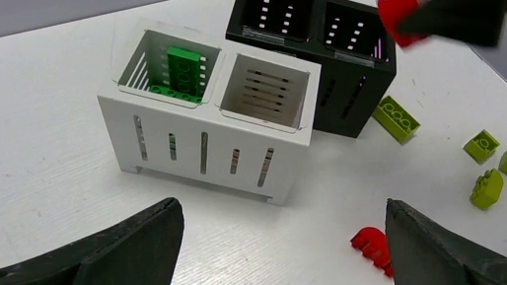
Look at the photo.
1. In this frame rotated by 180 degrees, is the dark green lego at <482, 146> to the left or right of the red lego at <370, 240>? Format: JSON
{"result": "left"}
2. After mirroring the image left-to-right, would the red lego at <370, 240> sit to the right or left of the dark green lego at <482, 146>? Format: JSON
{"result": "right"}
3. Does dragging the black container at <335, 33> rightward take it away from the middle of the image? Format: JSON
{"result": "yes"}
